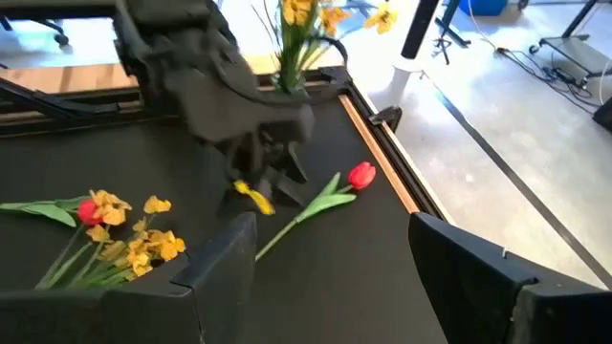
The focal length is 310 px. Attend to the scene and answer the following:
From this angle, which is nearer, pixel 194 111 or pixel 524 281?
pixel 524 281

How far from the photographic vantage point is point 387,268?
423 millimetres

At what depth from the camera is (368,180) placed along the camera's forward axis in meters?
0.50

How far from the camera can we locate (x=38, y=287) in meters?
0.35

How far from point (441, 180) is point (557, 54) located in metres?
2.18

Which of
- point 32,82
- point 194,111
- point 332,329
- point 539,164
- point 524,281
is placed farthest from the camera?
point 539,164

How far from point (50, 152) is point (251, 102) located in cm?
43.0

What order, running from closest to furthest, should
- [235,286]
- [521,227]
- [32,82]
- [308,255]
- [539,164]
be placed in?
[235,286] < [308,255] < [32,82] < [521,227] < [539,164]

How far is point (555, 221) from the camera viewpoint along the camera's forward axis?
1.64 m

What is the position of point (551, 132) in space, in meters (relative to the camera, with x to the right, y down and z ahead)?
(1.667, -0.273, 2.143)

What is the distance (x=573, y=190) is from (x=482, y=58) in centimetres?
142.2

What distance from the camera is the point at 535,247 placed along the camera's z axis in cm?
152.3

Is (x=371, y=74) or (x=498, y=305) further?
(x=371, y=74)

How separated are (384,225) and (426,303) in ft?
0.39

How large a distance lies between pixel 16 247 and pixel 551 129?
9.019 ft

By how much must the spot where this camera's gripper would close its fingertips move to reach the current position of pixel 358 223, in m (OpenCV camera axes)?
(0.058, 0.058, 0.354)

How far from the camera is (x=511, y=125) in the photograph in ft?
7.01

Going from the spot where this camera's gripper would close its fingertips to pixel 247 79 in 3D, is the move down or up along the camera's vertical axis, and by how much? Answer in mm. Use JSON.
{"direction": "up", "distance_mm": 88}

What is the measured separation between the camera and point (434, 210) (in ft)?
1.58

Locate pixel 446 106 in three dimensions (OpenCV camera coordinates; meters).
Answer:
(0.949, -0.461, 2.195)

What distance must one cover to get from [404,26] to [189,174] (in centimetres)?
290.8

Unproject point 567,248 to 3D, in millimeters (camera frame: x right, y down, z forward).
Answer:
(1281, 389, 1542)

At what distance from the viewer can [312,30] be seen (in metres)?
0.37

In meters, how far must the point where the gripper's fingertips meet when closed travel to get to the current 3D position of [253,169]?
0.21

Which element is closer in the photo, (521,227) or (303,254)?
(303,254)

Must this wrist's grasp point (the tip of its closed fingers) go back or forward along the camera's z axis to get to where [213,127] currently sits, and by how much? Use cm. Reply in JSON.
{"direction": "forward", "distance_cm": 11.6}

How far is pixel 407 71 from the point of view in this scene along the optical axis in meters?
2.42
